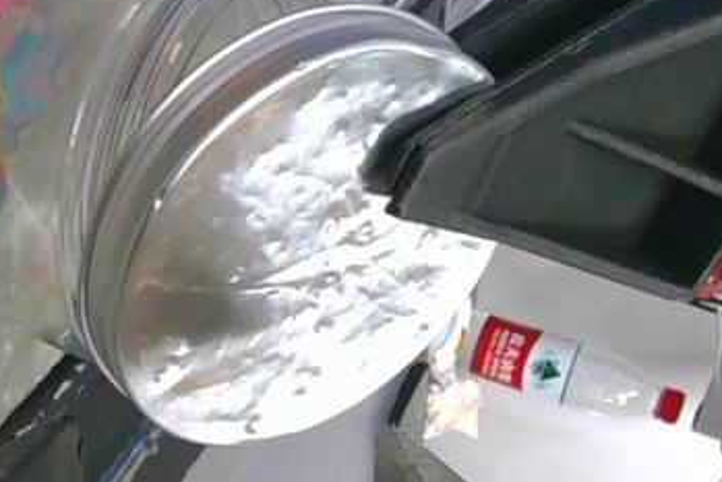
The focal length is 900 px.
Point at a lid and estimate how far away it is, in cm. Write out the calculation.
Location: (272, 296)
Endpoints: (137, 404), (450, 43)
Apparent size = sqrt((450 - 137)**2 + (404 - 43)**2) = 478 px
True size ~ 7.7 cm
Distance = focal length * true size / apparent size = 900 * 7.7 / 478 = 14.5 cm
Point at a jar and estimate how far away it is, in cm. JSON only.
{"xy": [65, 110], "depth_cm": 14.3}
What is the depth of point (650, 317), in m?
0.852
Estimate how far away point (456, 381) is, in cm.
88.1
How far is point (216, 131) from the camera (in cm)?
12.8
